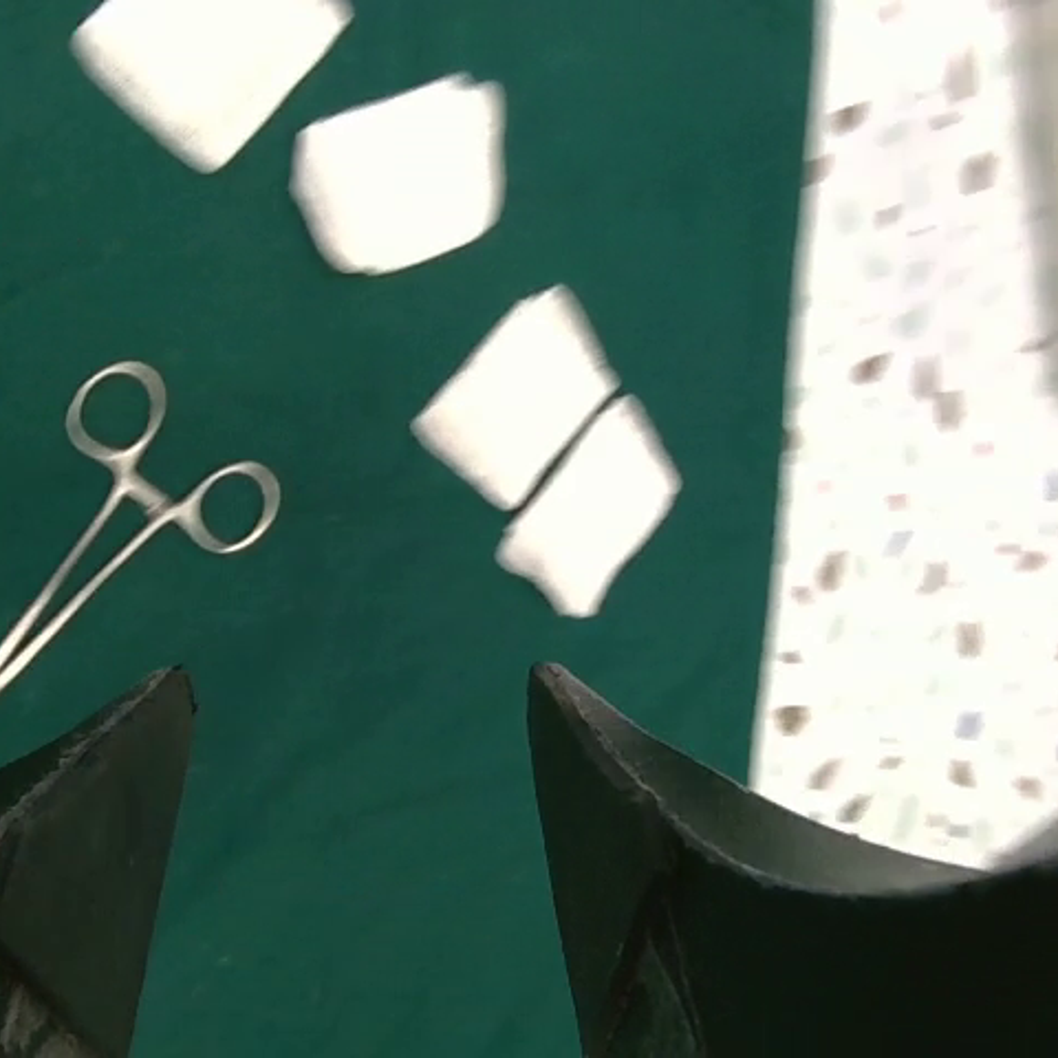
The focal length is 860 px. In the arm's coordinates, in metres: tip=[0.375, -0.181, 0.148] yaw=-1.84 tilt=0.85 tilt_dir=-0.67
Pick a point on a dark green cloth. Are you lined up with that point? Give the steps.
Dark green cloth: pixel (358, 909)
Spot straight below the gripper: (204, 585)
Gap right in the picture ≈ 0.052 m
Gap up in the picture ≈ -0.116 m
Picture right, in the arm's axes = (cos(yaw), sin(yaw)) = (cos(-1.84), sin(-1.84)) = (-0.266, -0.964)
Picture up, in the arm's axes = (-sin(yaw), cos(yaw)) = (0.964, -0.266)
Move = gap right · picture right + gap up · picture up = 0.052 · (-0.266, -0.964) + (-0.116) · (0.964, -0.266) = (-0.126, -0.019) m
Goal = tip + move = (0.375, -0.181) + (-0.126, -0.019) = (0.249, -0.200) m
Length of the move = √((-0.126)² + (-0.019)²) = 0.127 m
Lined up (within 0.02 m)? 0.127 ≥ 0.02, so no
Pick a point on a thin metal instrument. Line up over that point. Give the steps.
Thin metal instrument: pixel (20, 644)
Spot straight below the gripper: (204, 585)
Gap right in the picture ≈ -0.052 m
Gap up in the picture ≈ -0.014 m
Picture right, in the arm's axes = (cos(yaw), sin(yaw)) = (cos(-1.84), sin(-1.84)) = (-0.266, -0.964)
Picture up, in the arm's axes = (-sin(yaw), cos(yaw)) = (0.964, -0.266)
Move = gap right · picture right + gap up · picture up = -0.052 · (-0.266, -0.964) + (-0.014) · (0.964, -0.266) = (0.000, 0.054) m
Goal = tip + move = (0.375, -0.181) + (0.000, 0.054) = (0.375, -0.127) m
Length of the move = √(0.000² + 0.054²) = 0.054 m
Lined up to begin with (within 0.02 m)? 0.054 ≥ 0.02, so no
